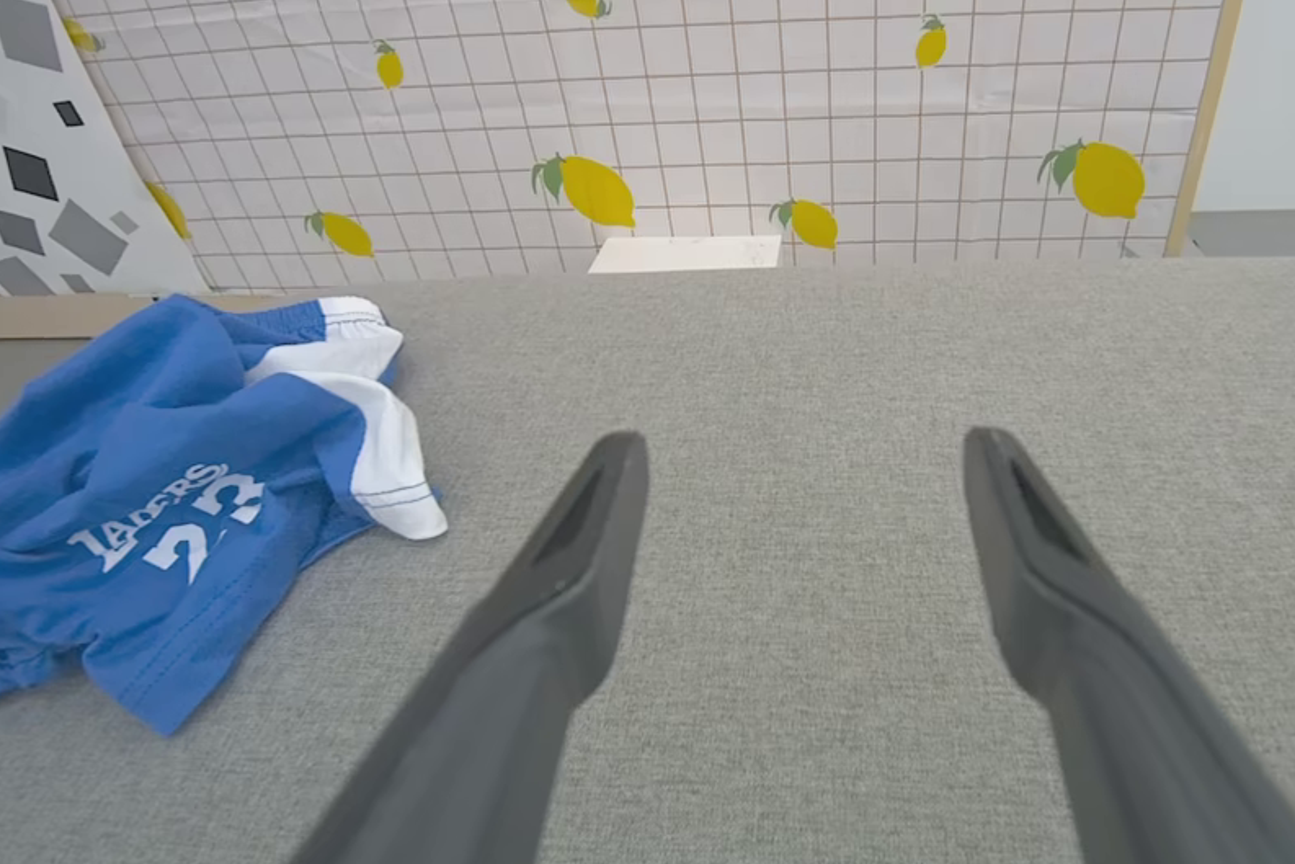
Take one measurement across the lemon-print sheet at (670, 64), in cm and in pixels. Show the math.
Real span: about 123.0 cm
Opposite edges: (85, 64), (1209, 64)
Apparent span = 1209 - 85 = 1124 px
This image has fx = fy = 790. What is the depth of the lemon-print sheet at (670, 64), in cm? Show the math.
Distance from the camera = focal length * real span / apparent span = 790 * 123.0 / 1124 = 86.5 cm
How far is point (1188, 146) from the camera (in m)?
0.847
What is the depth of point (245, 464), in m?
0.264
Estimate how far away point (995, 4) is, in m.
0.779
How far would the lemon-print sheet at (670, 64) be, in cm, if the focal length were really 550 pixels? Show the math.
Distance from the camera = focal length * real span / apparent span = 550 * 123.0 / 1124 = 60.2 cm
